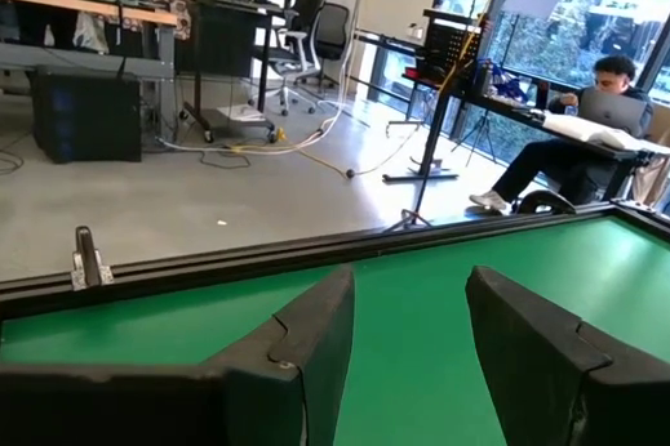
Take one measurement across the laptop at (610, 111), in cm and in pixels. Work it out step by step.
True span ≈ 29.3 cm
Endpoints: (580, 104), (641, 119)
Apparent span = √((641 - 580)² + (119 - 104)²) = 63 px
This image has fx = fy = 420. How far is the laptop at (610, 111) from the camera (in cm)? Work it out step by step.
Depth = focal length × true span / apparent span = 420 × 29.3 / 63 = 195.3 cm
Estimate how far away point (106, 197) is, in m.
2.022
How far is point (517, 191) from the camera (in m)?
2.852
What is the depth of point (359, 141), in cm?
358.0
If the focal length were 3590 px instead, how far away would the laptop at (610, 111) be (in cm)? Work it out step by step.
Depth = focal length × true span / apparent span = 3590 × 29.3 / 63 = 1669.6 cm
